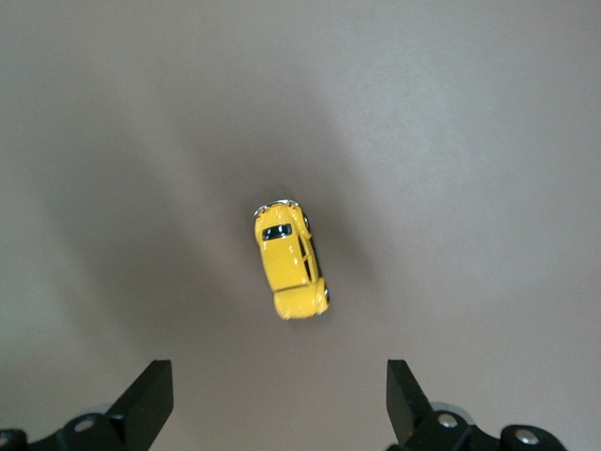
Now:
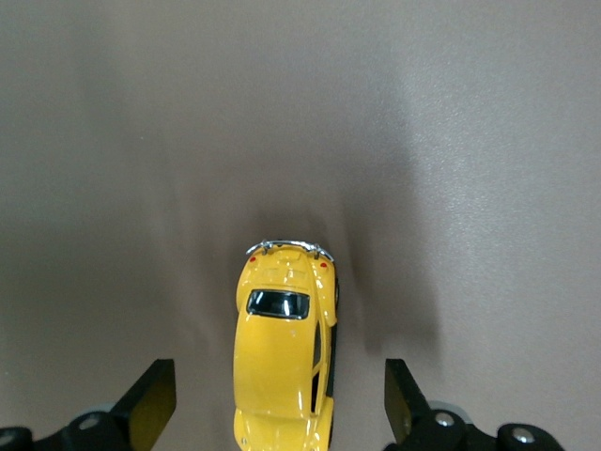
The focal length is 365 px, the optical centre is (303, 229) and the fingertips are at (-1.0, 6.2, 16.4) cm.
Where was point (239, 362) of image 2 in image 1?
[267, 267]
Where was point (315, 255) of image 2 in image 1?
[289, 204]
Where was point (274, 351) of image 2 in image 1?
[281, 255]
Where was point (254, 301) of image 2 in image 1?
[264, 235]
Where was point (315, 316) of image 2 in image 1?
[296, 233]
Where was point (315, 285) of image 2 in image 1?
[293, 218]
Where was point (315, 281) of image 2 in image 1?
[292, 216]
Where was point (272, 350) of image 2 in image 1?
[281, 255]
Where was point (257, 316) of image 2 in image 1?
[268, 241]
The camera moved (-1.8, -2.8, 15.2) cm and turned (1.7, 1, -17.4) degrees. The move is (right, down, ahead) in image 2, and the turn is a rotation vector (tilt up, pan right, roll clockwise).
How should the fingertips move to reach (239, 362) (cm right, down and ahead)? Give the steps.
Same point in image 1: (267, 267)
Lens distortion: small
With the camera's turn undone = (267, 267) rotated by (-1.7, -1, 17.4) degrees = (249, 264)
Disparity in y = 264 - 362 = -98 px
Pixels from centre = 264 - 229 = 35 px
Depth = (focal length · move down - pixels from centre · move ahead) / disparity = (365 · (-2.8) - 35 · 15.2) / (-98) = (-1022 - 532) / (-98) = -1554 / (-98) = 15.9 cm
Right of the camera = (x - centre x) · depth / focal length = (239 - 303) · 15.9 / 365 = -2.8 cm
Down from the camera = (y - centre y) · depth / focal length = (362 - 229) · 15.9 / 365 = 5.8 cm
From the fingertips = (right, down, depth) - fingertips = (-2.8, 5.8, 15.9) - (-1.0, 6.2, 16.4) = (-1.8, -0.4, -0.5) cm
If I closed now, would that point be between the fingertips? yes
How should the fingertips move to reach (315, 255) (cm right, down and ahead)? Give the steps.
Same point in image 1: (289, 204)
Lens distortion: small
With the camera's turn undone = (289, 204) rotated by (-1.7, -1, 17.4) degrees = (289, 211)
Disparity in y = 211 - 255 = -44 px
Pixels from centre = 211 - 229 = -18 px
Depth = (focal length · move down - pixels from centre · move ahead) / disparity = (365 · (-2.8) - (-18) · 15.2) / (-44) = (-1022 - (-273.6)) / (-44) = -748.4 / (-44) = 17.0 cm
Right of the camera = (x - centre x) · depth / focal length = (315 - 303) · 17.0 / 365 = 0.6 cm
Down from the camera = (y - centre y) · depth / focal length = (255 - 229) · 17.0 / 365 = 1.2 cm
From the fingertips = (right, down, depth) - fingertips = (0.6, 1.2, 17.0) - (-1.0, 6.2, 16.4) = (1.6, -5.0, 0.6) cm
If I closed now, would that point be between the fingertips? no
